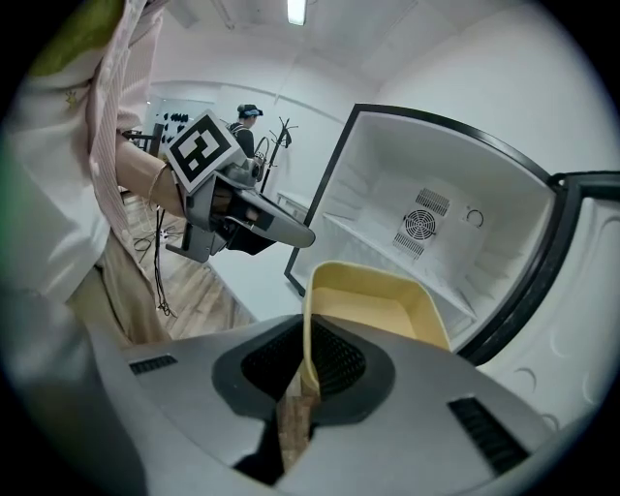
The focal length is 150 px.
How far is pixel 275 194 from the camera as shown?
2.42m

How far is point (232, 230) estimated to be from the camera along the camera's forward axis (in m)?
0.17

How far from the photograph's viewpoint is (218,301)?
983mm

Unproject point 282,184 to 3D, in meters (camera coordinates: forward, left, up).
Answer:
(2.359, 0.479, 1.025)

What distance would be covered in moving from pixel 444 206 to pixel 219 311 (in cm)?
134.4

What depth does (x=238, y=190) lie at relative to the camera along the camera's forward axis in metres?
0.13

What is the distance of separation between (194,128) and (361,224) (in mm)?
462

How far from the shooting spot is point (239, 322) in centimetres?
91.8

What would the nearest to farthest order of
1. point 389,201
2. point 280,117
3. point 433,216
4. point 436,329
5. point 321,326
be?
point 321,326
point 436,329
point 433,216
point 389,201
point 280,117

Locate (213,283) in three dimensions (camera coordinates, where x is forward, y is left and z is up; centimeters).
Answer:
(109.9, 83.4, -33.6)

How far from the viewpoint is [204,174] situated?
107 mm

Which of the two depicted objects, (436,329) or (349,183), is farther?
(349,183)

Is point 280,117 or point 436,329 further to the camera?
point 280,117

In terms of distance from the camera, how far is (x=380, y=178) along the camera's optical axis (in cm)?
40.8

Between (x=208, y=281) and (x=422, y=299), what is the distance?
4.644 ft

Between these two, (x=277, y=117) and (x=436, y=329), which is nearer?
(x=436, y=329)

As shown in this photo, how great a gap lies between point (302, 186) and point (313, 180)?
20.8 centimetres

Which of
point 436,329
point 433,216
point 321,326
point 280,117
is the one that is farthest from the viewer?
point 280,117

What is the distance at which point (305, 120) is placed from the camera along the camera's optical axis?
1.94 m

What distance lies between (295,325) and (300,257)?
276 millimetres

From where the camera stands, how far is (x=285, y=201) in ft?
6.30

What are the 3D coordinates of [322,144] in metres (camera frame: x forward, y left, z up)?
(2.135, -0.193, 1.653)

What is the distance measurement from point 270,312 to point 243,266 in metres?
0.16
